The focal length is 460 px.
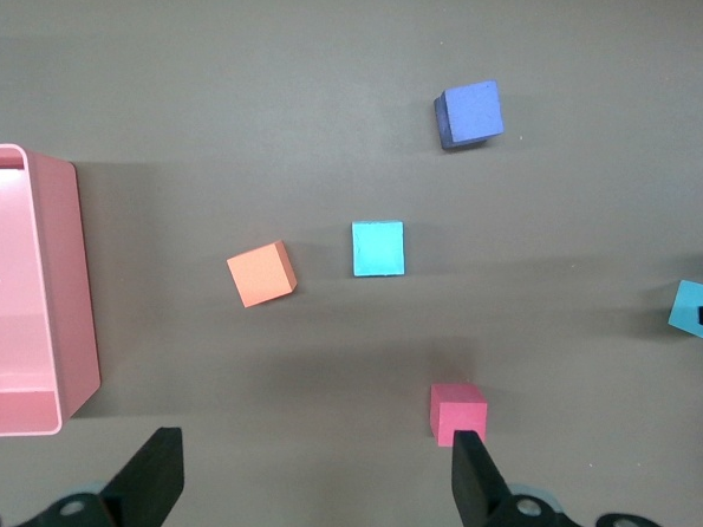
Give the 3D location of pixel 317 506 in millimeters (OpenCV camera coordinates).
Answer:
(-49, 342, 639)

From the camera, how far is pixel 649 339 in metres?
0.61

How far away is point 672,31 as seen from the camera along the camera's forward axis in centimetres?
55.7

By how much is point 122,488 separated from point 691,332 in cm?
66.6

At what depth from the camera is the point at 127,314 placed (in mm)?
595

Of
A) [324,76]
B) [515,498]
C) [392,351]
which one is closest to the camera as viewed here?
[515,498]

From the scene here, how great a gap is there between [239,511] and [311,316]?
30.2 cm

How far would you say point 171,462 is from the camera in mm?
141

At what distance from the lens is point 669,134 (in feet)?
1.88

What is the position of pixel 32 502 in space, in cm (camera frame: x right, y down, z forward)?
(-44.7, 33.5, 63.1)

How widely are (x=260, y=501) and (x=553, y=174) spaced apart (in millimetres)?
592

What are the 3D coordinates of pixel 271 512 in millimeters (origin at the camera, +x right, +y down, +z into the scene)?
(-114, 351, 639)

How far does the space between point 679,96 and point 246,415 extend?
691mm

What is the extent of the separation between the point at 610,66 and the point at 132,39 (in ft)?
1.91

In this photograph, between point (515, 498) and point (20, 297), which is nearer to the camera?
point (515, 498)

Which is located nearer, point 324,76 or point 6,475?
point 324,76

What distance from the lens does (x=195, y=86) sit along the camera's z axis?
55.7 cm

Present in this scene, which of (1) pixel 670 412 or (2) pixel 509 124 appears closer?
(2) pixel 509 124

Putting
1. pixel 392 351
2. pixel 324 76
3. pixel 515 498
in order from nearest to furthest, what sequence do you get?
pixel 515 498, pixel 324 76, pixel 392 351

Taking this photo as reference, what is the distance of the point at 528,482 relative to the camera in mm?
639

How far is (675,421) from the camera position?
2.066 ft

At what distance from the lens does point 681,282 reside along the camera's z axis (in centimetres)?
60.1

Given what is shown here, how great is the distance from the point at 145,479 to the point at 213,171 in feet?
1.63
